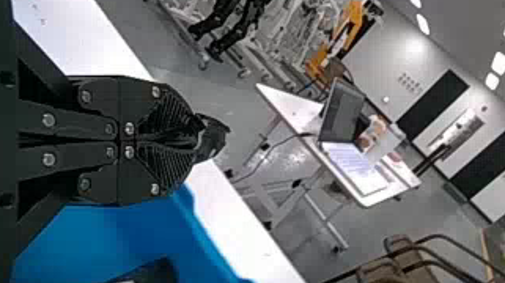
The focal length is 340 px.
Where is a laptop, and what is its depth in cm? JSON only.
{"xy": [346, 101], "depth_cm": 131.7}
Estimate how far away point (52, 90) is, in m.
0.121
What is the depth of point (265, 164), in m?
2.560
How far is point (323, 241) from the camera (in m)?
2.250
